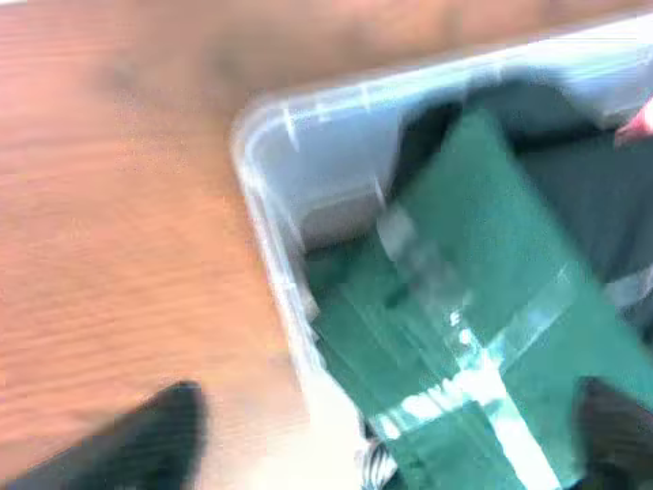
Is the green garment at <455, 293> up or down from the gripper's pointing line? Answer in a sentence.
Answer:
For pointing at the green garment at <455, 293>, the required vertical shift in the end effector's frame is down.
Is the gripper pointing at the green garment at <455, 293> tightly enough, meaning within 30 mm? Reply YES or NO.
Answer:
NO.
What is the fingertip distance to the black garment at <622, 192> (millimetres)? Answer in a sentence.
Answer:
The gap from the gripper tips to the black garment at <622, 192> is around 197 mm.
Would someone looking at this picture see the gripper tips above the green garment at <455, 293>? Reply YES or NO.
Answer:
NO.
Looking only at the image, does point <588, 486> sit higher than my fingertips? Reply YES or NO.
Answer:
NO.
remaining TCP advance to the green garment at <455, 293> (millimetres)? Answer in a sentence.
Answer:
The fingertips would draw even with the green garment at <455, 293> after a forward move of 112 mm.
